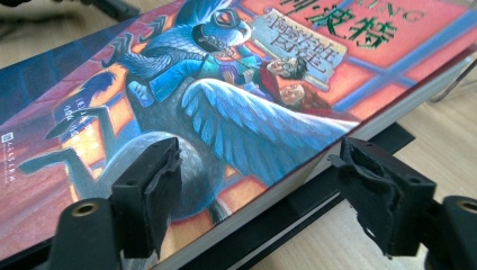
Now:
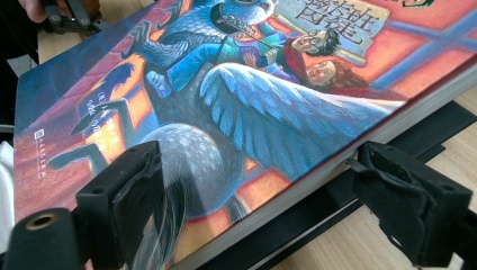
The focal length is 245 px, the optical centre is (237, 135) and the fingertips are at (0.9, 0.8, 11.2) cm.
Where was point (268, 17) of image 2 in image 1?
[246, 40]
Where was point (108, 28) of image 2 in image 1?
[88, 36]
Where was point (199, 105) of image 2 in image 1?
[181, 115]
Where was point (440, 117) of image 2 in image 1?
[386, 136]
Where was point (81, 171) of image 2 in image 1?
[56, 176]
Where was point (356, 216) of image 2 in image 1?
[319, 223]
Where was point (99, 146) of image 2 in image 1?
[77, 151]
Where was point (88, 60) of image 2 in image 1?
[65, 65]
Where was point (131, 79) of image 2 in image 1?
[112, 87]
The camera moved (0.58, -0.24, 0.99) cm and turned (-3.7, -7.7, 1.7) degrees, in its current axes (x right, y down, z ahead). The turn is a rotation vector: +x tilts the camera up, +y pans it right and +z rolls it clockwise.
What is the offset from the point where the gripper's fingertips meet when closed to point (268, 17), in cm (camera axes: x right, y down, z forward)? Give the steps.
Match in image 1: (246, 40)
Lens distortion: small
Without the rotation = (246, 40) rotated by (3.7, 7.7, -1.7) degrees = (277, 19)
Shift in x = 277 - 268 = 9 px, too small to triangulate
Estimated depth ≈ 14.0 cm
Right of the camera = (x - centre x) × depth / focal length = (268 - 237) × 14.0 / 245 = 1.8 cm
Down from the camera = (y - centre y) × depth / focal length = (17 - 135) × 14.0 / 245 = -6.7 cm
From the fingertips = (right, down, depth) - fingertips = (1.8, -6.7, 14.0) - (0.9, 0.8, 11.2) = (0.9, -7.5, 2.8) cm
If I closed now, would that point be between the fingertips? no
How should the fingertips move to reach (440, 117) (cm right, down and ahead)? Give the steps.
Match in image 1: (386, 136)
Lens distortion: small
Without the rotation = (386, 136) rotated by (3.7, 7.7, -1.7) degrees = (436, 114)
Shift in x = 436 - 440 = -4 px, too small to triangulate
Estimated depth ≈ 12.3 cm
Right of the camera = (x - centre x) × depth / focal length = (440 - 237) × 12.3 / 245 = 10.2 cm
Down from the camera = (y - centre y) × depth / focal length = (117 - 135) × 12.3 / 245 = -0.9 cm
From the fingertips = (right, down, depth) - fingertips = (10.2, -0.9, 12.3) - (0.9, 0.8, 11.2) = (9.3, -1.7, 1.1) cm
If I closed now, would that point be between the fingertips? no
